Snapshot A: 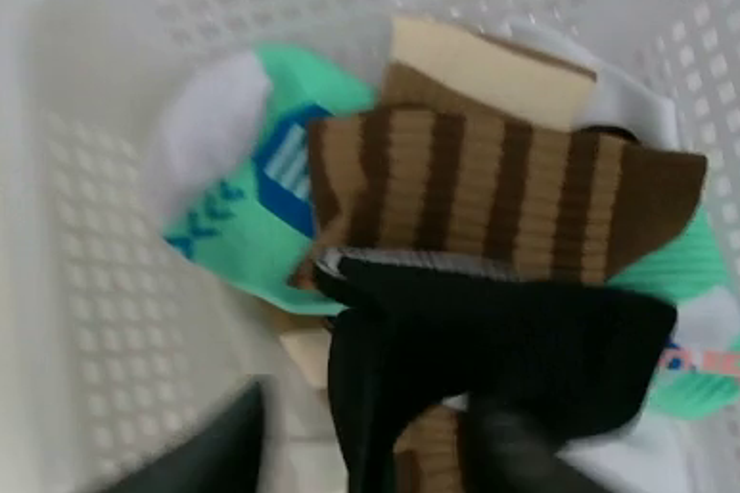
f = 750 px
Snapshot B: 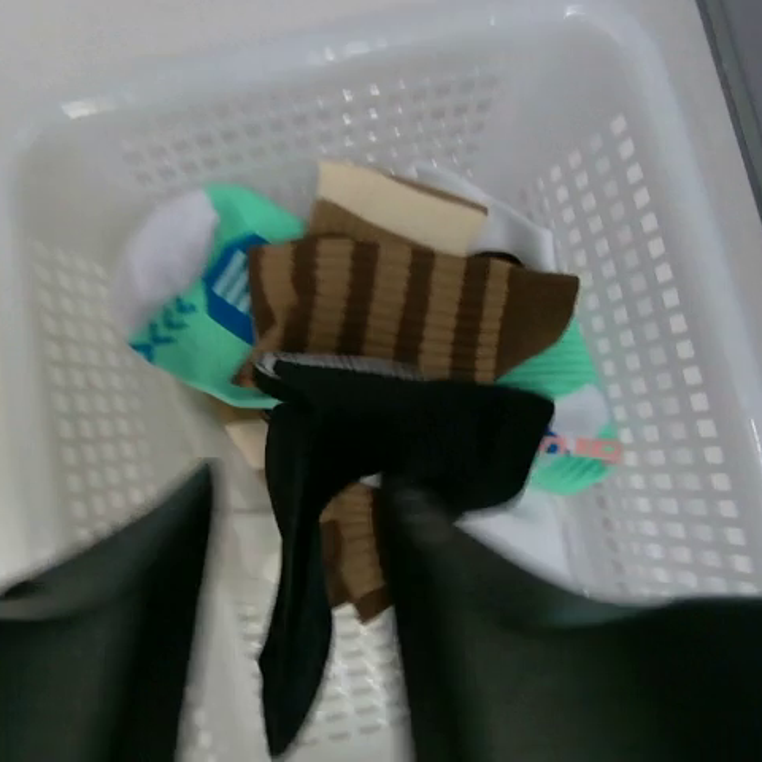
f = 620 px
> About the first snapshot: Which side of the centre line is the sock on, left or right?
Left.
